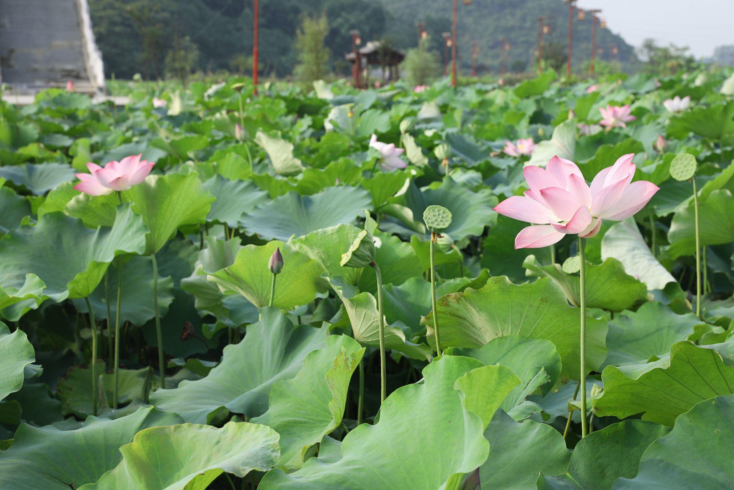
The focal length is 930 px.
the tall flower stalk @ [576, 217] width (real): 0.20m
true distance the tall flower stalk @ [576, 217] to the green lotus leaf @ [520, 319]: 0.35m
